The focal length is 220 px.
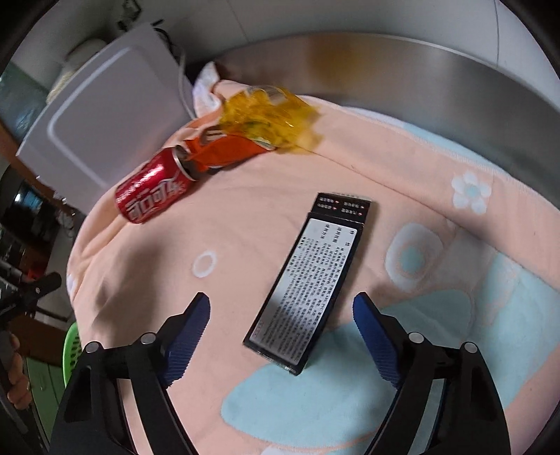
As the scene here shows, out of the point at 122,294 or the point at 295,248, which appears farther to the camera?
the point at 122,294

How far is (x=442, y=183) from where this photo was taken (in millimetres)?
138

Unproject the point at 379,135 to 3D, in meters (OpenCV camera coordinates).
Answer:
(0.096, -0.099, 0.176)

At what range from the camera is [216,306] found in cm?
16.9

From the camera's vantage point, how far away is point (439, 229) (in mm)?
139

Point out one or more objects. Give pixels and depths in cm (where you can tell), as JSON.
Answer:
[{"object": "white cabinet", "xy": [95, 119]}, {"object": "printed label", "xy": [312, 284], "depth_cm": 13.6}, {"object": "grey headboard", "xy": [438, 81]}]

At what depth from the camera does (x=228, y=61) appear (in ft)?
0.813

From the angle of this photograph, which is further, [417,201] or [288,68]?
[288,68]

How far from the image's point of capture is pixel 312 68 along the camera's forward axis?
19.1cm

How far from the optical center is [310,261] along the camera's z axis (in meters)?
0.142

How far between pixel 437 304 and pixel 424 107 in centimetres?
17.8

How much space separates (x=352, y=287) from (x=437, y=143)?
0.521ft

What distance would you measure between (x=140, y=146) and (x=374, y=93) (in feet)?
1.136

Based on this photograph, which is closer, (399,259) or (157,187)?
(399,259)

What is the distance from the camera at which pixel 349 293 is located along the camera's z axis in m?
0.143

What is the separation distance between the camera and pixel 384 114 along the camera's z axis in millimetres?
186

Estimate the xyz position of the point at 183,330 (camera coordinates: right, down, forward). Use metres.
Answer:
(-0.040, 0.039, 0.078)

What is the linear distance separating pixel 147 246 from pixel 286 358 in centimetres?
21.6
